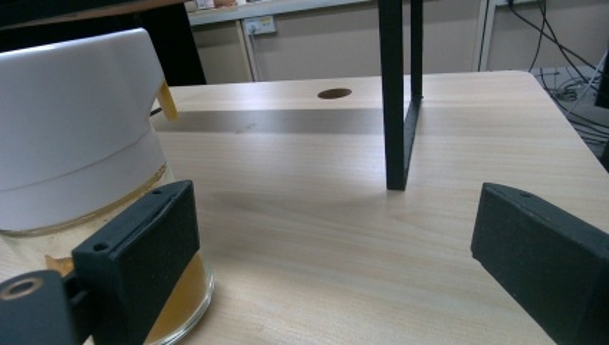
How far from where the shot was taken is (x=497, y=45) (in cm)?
125.3

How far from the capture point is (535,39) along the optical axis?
1205mm

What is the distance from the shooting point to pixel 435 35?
130.6 centimetres

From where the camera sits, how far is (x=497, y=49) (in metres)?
1.260

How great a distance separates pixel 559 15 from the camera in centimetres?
114.9

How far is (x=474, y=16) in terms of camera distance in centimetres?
123.1

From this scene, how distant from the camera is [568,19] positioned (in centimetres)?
114.8
